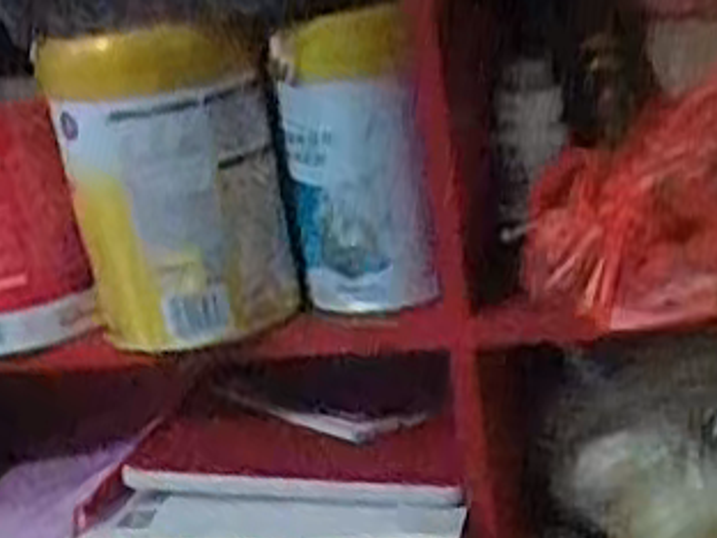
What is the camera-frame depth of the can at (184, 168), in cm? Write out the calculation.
Edge pixels: (137, 27), (205, 348)
Physical size across the line of sight ≈ 18.5 cm
Size in the image = √((205 - 137)² + (348 - 27)²) = 328 px
Focal length ≈ 1350 px
Distance from the camera = focal length · physical size / size in the image = 1350 · 18.5 / 328 = 76.1 cm
